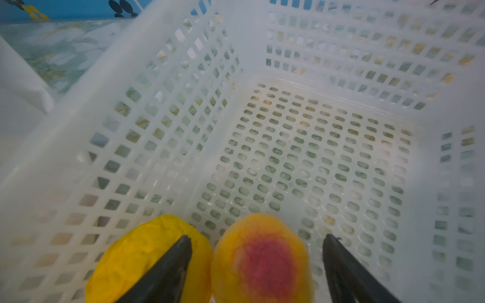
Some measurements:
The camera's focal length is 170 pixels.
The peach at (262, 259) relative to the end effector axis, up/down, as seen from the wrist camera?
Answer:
Down 0.3 cm
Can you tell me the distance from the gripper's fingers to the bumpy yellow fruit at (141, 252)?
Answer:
Roughly 6.2 cm
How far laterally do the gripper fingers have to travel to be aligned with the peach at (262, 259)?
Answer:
Right 0.4 cm
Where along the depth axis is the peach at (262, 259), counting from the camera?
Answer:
Roughly 9.0 cm
